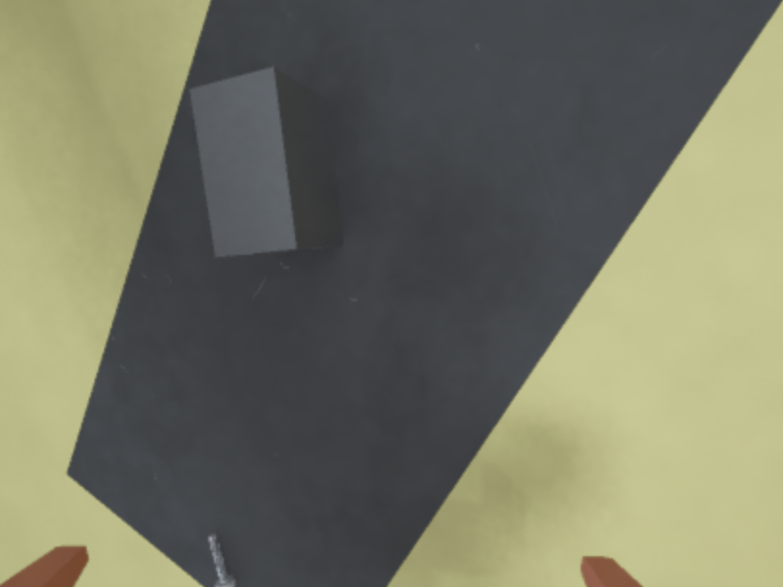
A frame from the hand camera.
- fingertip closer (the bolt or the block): the block
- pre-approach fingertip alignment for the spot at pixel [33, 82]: left: 201 millimeters and up: 127 millimeters
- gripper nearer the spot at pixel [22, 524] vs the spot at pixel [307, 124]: the spot at pixel [307, 124]
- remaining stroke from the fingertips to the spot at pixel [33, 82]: 229 millimeters
